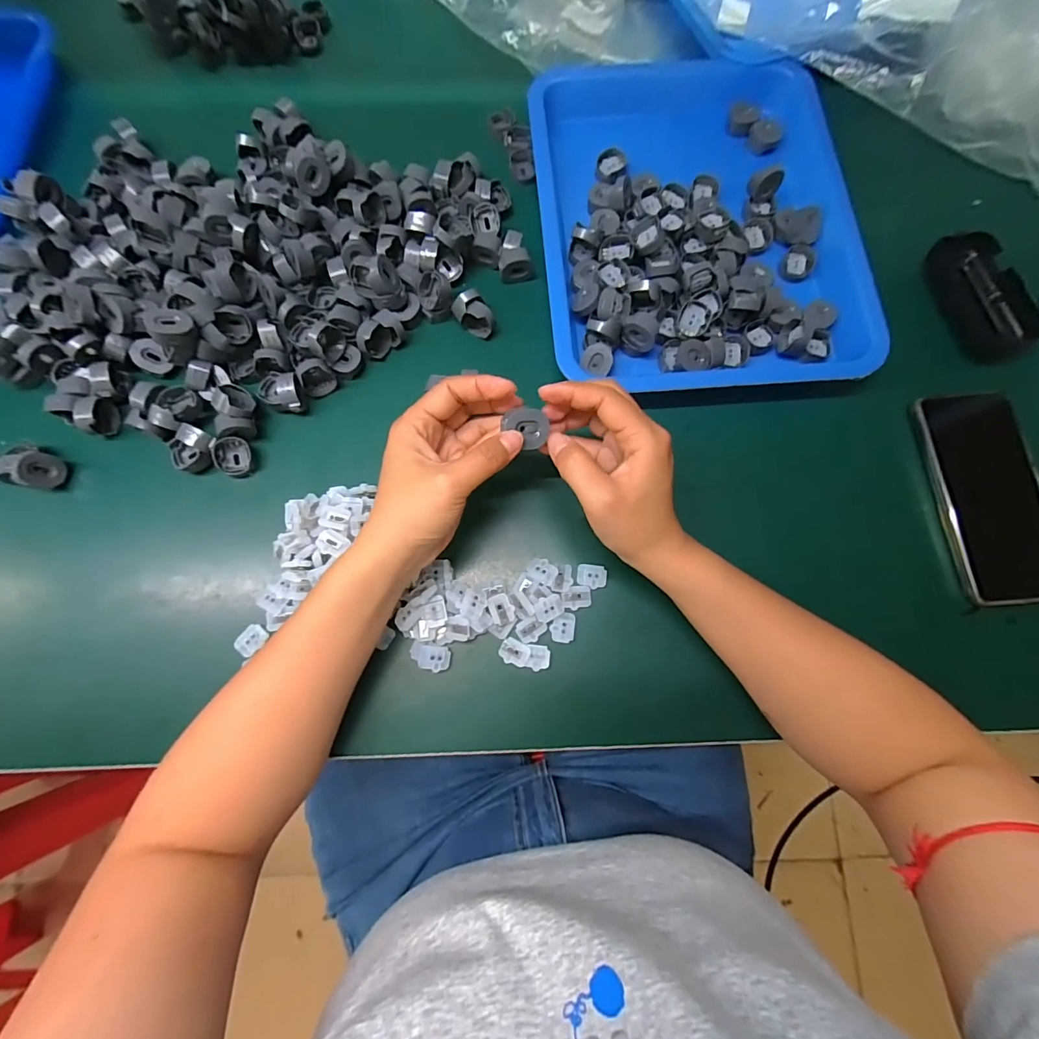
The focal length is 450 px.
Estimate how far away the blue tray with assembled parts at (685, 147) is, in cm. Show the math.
Endpoints: (542, 230), (860, 230)
True size ≈ 27.6 cm
Size in the image = 860 - 542 = 318 px
Distance from the camera = focal length · true size / size in the image = 450 · 27.6 / 318 = 39.1 cm
